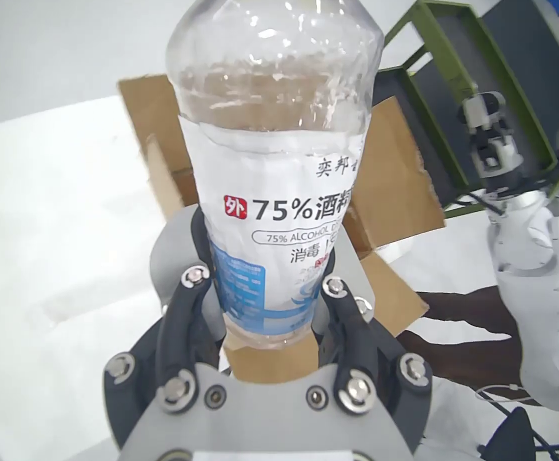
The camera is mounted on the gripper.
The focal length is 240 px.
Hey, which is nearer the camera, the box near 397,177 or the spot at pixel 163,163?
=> spot at pixel 163,163
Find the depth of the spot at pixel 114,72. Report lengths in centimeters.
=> 101.6
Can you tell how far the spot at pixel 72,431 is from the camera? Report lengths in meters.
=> 0.340
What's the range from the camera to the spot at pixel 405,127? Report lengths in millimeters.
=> 373
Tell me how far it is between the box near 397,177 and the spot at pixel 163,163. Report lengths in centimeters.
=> 35.2
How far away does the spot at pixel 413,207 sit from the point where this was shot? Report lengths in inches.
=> 15.6
